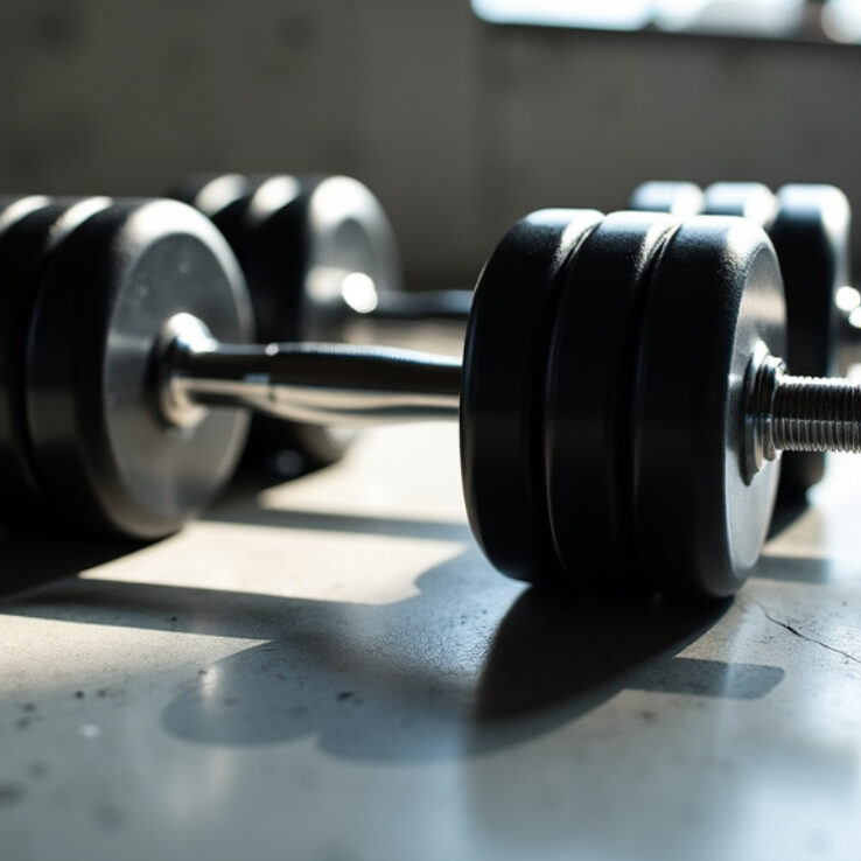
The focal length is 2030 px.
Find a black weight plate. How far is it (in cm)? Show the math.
Position in the image: (701, 406)
Edge pixels: (690, 596), (716, 219)
Apparent size = √((716 − 690)² + (596 − 219)²) = 378 px
True size ≈ 14.6 cm
Depth = focal length × true size ÷ apparent size = 2030 × 14.6 ÷ 378 = 78.4 cm
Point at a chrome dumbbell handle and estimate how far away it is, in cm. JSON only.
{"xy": [436, 394], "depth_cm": 91.3}
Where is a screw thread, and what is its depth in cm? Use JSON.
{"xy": [826, 415], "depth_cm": 81.4}
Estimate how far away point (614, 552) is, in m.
0.805
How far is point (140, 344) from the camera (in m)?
0.931
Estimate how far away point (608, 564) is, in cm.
81.2
